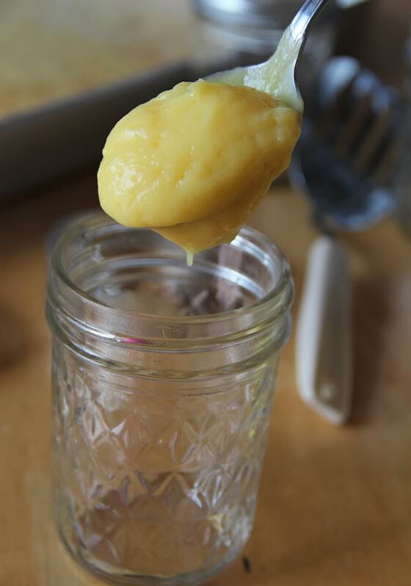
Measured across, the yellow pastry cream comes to 4.2 centimetres.
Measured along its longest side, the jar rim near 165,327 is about 6.7 centimetres.
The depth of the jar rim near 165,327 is 32.2 centimetres.
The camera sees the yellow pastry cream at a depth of 31.2 centimetres.
